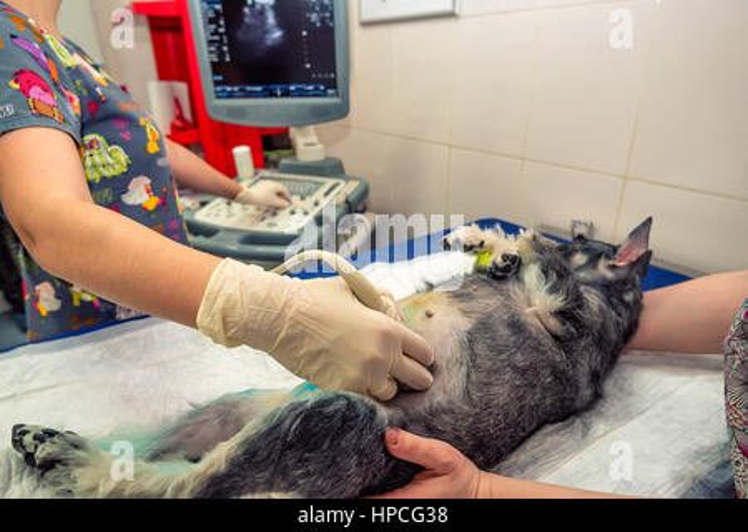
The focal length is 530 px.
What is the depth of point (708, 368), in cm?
56.7
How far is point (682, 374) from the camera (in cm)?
56.0
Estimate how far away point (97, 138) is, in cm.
53.8
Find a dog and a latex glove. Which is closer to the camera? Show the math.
Dog: pixel (471, 398), depth ≈ 45.3 cm
Latex glove: pixel (313, 331), depth ≈ 40.3 cm
Depths: 40.3 < 45.3
Closer to the camera: latex glove
